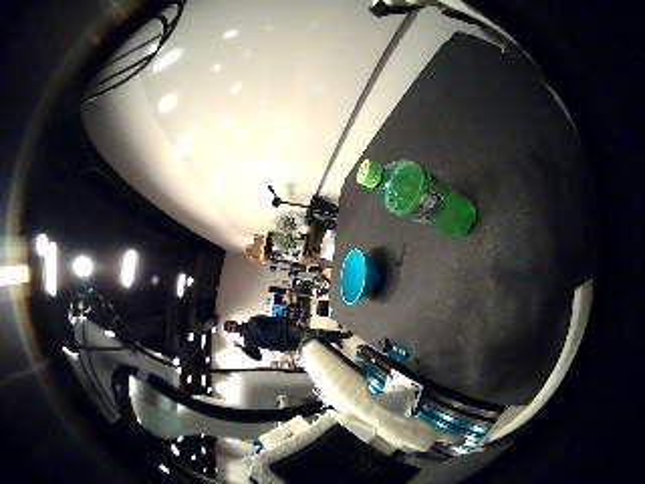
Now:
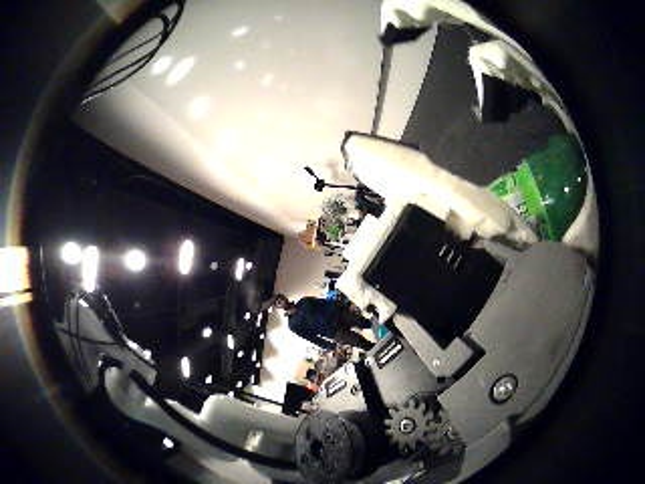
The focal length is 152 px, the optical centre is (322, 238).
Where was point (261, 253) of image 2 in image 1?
[202, 268]
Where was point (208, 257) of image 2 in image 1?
[150, 269]
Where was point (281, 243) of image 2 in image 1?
[223, 258]
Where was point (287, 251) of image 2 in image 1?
[229, 267]
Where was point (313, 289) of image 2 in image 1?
[259, 306]
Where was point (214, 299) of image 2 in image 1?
[156, 317]
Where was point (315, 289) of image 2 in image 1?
[260, 305]
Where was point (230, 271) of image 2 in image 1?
[171, 286]
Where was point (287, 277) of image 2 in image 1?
[229, 294]
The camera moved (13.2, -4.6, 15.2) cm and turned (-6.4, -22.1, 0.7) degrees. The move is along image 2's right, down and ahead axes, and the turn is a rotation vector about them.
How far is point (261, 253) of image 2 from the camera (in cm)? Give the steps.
Match in image 1: (202, 268)
Lens distortion: too large to triangulate
Depth ≈ 527.1 cm
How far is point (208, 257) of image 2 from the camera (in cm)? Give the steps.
Match in image 1: (150, 269)
Lens distortion: too large to triangulate
Depth ≈ 329.4 cm
